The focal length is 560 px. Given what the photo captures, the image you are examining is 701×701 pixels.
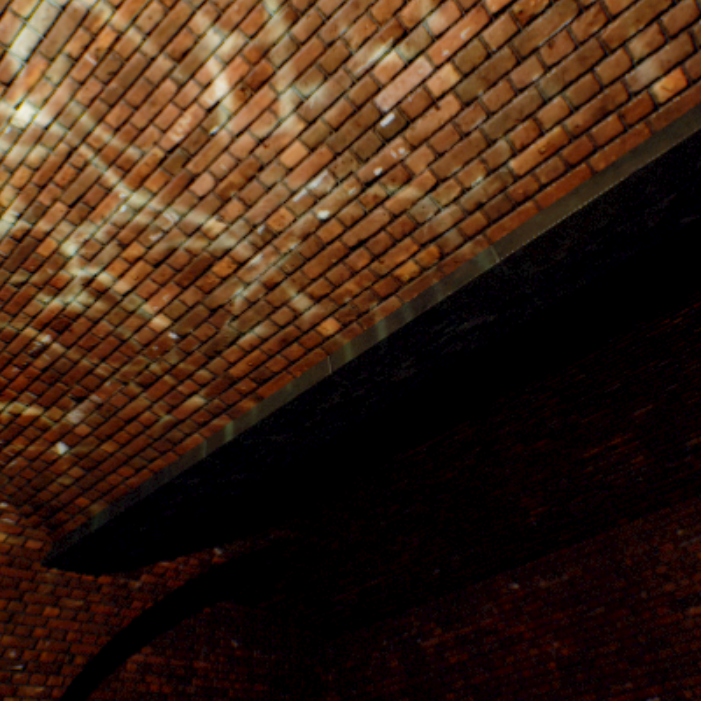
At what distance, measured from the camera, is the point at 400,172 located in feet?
9.36

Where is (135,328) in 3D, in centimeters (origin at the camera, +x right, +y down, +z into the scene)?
(-135, -15, 357)

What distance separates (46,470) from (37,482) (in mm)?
198

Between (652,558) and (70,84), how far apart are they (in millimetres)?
6928

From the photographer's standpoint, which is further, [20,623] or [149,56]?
[20,623]

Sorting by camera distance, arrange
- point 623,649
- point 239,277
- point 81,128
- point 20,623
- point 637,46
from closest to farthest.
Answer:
point 637,46 < point 81,128 < point 239,277 < point 20,623 < point 623,649

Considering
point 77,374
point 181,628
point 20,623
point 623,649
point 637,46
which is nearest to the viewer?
point 637,46

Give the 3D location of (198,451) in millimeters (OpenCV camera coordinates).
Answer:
(-1115, 729, 4218)

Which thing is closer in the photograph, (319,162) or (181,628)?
(319,162)

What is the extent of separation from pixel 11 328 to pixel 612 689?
663 cm

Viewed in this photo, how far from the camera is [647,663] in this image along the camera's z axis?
5.92 metres

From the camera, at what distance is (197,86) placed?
2.58 m

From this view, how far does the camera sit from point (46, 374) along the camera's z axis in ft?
12.6

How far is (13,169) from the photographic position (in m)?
2.81

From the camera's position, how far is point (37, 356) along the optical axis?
374 centimetres

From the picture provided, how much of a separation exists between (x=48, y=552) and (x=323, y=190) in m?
4.31

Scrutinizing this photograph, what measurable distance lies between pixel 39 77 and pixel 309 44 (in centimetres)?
122

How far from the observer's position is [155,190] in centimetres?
294

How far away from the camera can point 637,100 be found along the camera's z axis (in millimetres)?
2575

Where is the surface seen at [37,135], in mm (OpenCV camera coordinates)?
(-1502, -1043, 2693)

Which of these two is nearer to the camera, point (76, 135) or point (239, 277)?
point (76, 135)

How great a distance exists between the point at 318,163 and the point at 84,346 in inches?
78.4

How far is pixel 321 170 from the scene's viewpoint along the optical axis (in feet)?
9.38
